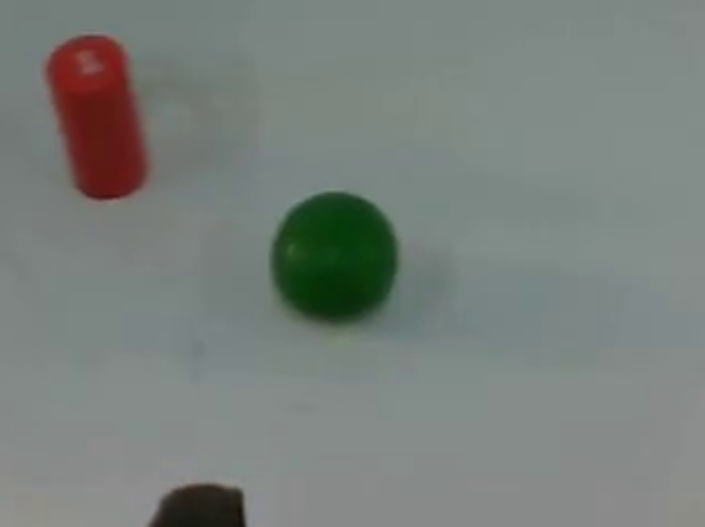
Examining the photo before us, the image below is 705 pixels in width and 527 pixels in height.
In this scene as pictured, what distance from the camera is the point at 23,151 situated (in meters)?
0.53

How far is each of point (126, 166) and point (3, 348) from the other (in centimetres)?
8.1

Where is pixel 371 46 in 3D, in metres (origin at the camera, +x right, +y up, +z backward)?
(0.008, 0.089, -0.565)

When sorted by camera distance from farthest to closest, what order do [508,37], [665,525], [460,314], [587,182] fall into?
[508,37]
[587,182]
[460,314]
[665,525]

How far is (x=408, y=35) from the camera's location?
570 millimetres

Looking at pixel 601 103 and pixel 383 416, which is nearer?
pixel 383 416

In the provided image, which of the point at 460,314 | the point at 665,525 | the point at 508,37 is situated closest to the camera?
the point at 665,525

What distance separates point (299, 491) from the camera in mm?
438

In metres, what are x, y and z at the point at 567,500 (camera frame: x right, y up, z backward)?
(0.066, -0.073, -0.436)

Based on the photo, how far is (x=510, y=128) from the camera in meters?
0.54

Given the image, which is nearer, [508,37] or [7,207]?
[7,207]

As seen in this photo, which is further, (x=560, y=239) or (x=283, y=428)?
(x=560, y=239)

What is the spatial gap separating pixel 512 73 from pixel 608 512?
195mm

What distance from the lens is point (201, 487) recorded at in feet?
1.44

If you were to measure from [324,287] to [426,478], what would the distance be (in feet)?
0.23

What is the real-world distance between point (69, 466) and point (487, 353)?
5.63 inches

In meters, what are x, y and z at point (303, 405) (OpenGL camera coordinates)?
(-0.016, -0.047, -0.458)

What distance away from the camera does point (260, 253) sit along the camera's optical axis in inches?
19.63

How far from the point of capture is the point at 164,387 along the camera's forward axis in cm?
46.3

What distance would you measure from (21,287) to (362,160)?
13.6cm

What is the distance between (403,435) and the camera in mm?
451

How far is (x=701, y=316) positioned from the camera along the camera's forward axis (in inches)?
18.85

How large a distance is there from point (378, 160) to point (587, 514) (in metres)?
0.16
